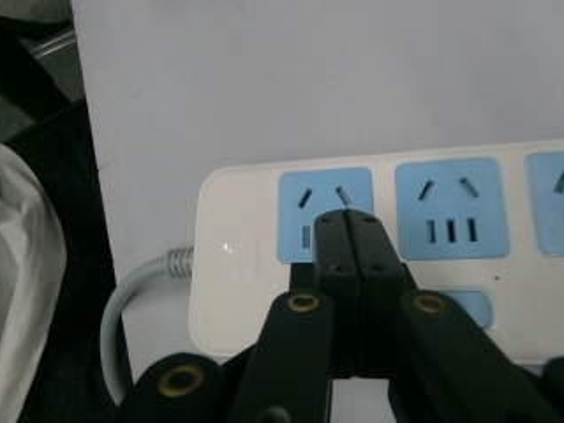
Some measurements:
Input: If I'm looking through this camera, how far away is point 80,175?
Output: approx. 350 mm
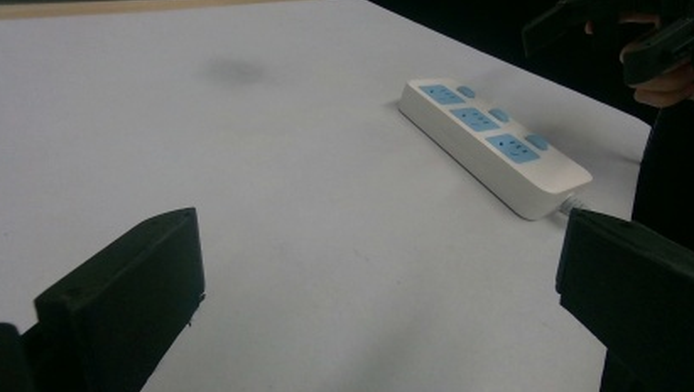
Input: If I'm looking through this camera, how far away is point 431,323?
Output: approx. 189 mm
